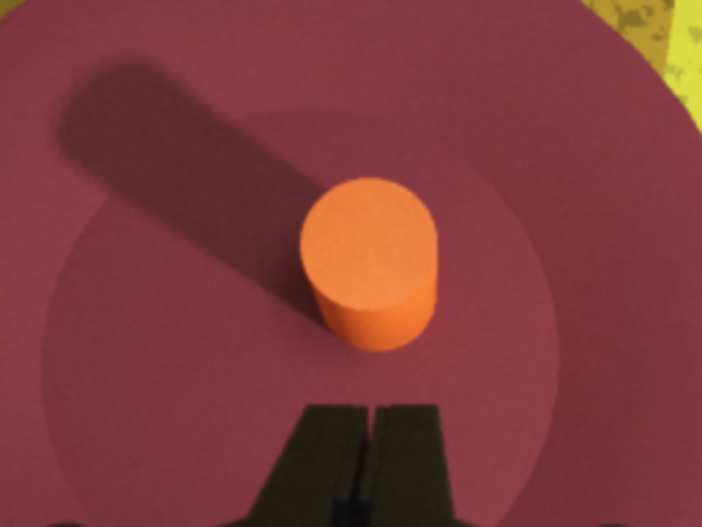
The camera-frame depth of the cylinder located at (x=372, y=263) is 266mm.
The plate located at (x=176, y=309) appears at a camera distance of 315mm.
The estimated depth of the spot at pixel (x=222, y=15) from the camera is 325mm.
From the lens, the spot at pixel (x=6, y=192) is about 318mm away.
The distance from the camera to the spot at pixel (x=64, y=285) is 319mm.
